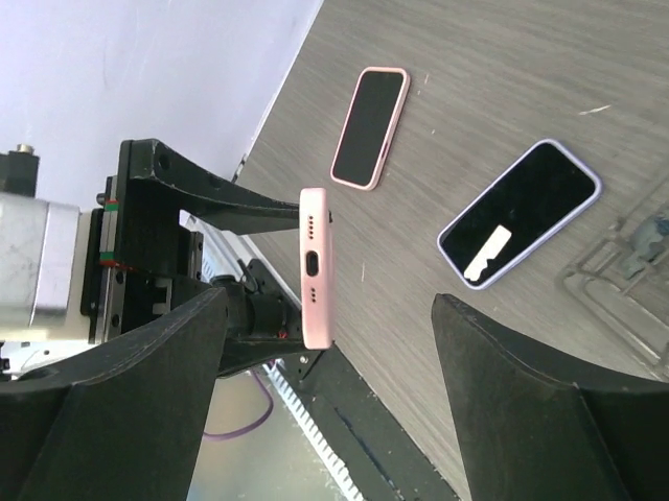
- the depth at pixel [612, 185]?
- About 34.9 cm from the camera.
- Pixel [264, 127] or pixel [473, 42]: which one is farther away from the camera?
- I'd go with pixel [264, 127].
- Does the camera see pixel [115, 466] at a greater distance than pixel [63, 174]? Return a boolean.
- False
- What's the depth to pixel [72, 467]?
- Depth: 6.4 cm.
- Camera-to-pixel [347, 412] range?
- Approximately 51.1 cm.
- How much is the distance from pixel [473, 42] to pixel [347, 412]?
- Straight line: 45.7 cm.
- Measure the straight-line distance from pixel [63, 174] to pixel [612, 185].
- approx 70.6 cm
